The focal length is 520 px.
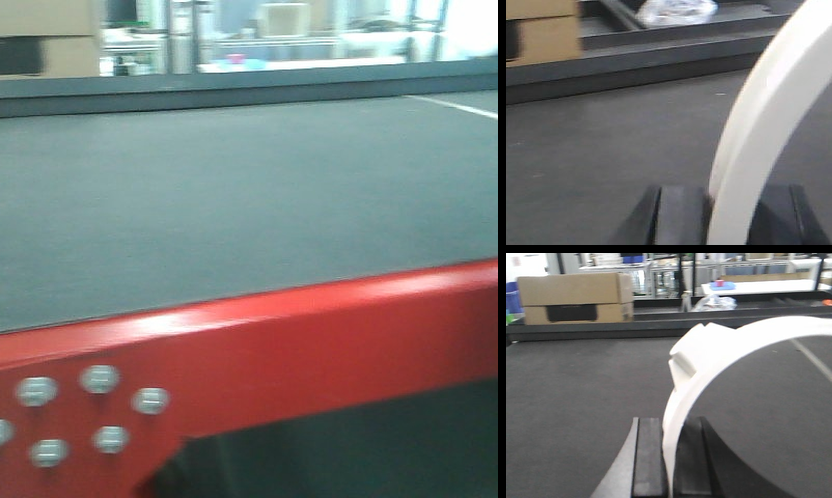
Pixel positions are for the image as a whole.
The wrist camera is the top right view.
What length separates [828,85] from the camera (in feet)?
3.43

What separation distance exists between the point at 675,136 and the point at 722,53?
0.27 meters

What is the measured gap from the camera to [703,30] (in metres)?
1.29

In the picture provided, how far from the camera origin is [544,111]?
0.97m

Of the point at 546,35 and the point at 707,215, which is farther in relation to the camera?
the point at 546,35

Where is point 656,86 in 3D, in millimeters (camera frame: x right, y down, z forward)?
(-24, -72, 1051)

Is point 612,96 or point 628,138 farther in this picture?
point 612,96

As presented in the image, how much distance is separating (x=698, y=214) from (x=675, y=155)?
2.366 feet

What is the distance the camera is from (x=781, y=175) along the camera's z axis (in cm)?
76.0

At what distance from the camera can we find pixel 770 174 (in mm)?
755

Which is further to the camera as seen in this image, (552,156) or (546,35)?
(546,35)

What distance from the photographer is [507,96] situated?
0.94 metres

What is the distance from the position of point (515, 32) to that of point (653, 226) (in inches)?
34.98

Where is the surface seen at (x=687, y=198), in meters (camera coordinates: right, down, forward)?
(0.004, 0.015, 0.106)

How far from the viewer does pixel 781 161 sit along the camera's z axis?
2.603ft

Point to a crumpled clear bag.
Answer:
[676,6]

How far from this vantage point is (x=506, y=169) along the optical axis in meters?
0.79

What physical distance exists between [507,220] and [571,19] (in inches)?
16.02
